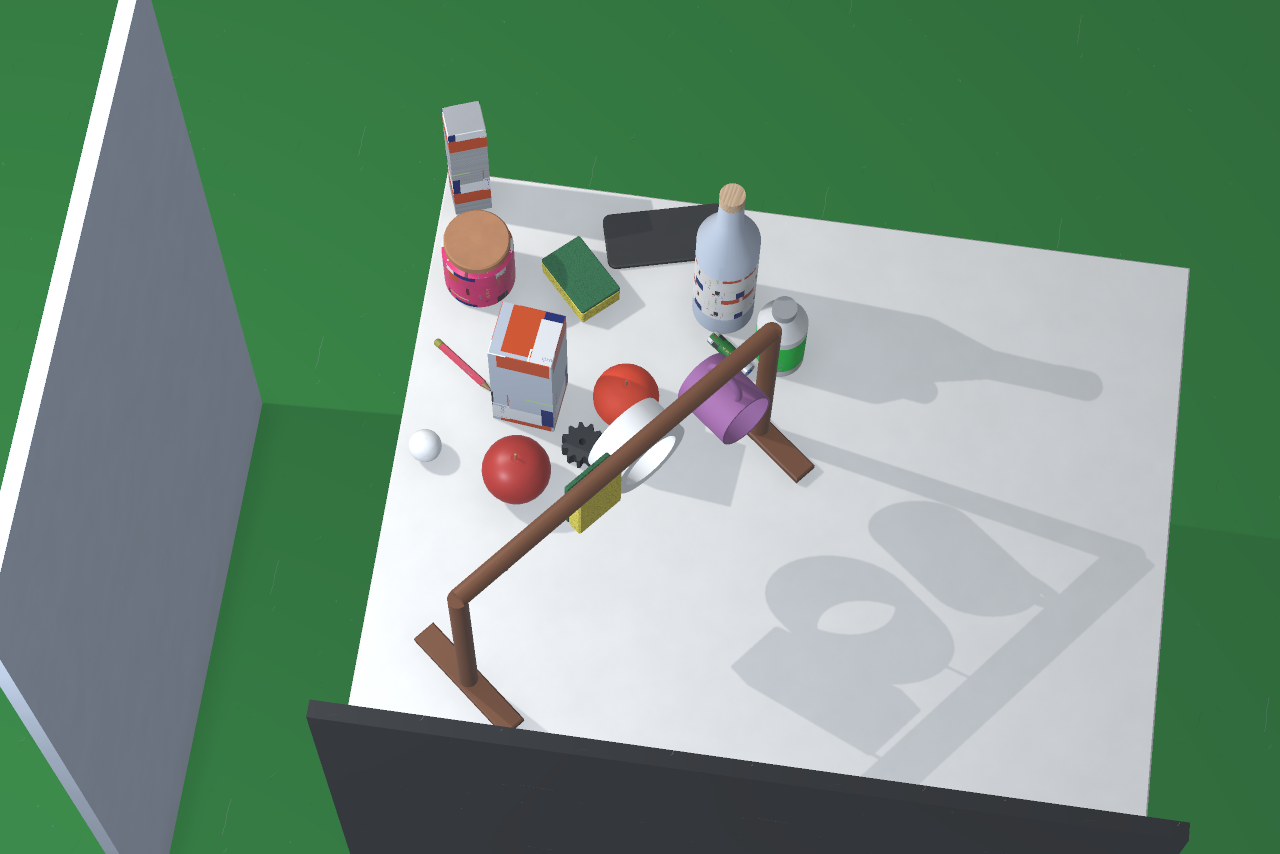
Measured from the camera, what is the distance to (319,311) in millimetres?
4618

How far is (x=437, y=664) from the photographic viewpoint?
3.459 meters

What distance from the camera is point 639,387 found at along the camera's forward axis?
11.567 ft

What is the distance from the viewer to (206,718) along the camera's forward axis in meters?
4.365

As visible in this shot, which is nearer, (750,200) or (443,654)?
(443,654)

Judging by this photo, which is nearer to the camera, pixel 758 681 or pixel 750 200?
pixel 758 681

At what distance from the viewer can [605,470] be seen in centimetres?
323.4

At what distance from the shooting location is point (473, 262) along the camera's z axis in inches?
139.63

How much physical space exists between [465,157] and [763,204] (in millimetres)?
1212

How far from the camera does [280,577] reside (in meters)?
4.450

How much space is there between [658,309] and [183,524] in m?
0.820

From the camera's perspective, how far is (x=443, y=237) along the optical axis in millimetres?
3580

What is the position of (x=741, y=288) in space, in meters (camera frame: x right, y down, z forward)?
(0.121, -0.165, 3.520)

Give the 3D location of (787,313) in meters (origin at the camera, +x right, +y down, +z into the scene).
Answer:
(0.174, -0.134, 3.494)

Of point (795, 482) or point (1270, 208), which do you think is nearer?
point (795, 482)

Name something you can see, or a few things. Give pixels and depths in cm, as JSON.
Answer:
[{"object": "mug", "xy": [728, 403], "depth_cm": 332.9}, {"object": "box", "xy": [528, 366], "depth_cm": 341.1}]

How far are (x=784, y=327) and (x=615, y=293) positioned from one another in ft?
0.773

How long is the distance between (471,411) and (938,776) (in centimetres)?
71.3
